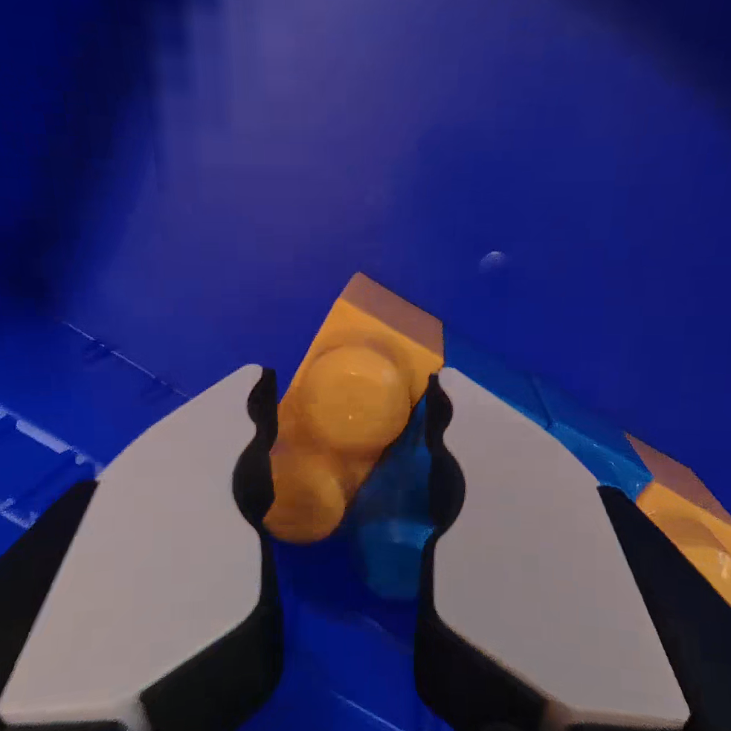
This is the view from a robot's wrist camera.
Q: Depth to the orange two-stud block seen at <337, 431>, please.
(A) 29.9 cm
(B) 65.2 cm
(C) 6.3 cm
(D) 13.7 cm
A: D
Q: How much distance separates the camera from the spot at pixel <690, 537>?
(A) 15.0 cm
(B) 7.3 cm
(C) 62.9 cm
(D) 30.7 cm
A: A
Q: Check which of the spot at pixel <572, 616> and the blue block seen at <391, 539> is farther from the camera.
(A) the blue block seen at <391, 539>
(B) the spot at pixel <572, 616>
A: A
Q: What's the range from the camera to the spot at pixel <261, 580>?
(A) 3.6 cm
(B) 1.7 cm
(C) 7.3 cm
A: C
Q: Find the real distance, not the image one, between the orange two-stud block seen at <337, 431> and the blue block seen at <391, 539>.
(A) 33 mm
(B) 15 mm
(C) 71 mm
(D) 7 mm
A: A
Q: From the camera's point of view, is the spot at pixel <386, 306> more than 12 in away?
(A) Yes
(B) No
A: B
